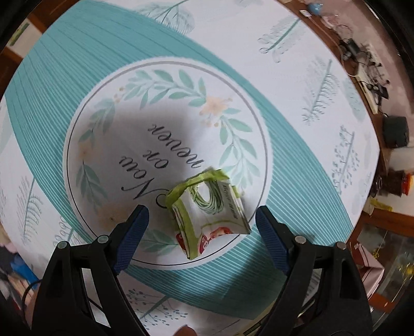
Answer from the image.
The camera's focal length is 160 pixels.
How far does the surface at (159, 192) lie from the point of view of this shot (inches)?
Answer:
5.1 in
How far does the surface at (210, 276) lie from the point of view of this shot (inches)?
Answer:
5.5 in
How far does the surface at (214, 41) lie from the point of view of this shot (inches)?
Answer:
5.2 in
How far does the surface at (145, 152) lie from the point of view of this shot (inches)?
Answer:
5.0 in
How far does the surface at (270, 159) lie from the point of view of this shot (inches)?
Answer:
5.7 in
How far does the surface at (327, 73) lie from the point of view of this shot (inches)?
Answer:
6.3 in
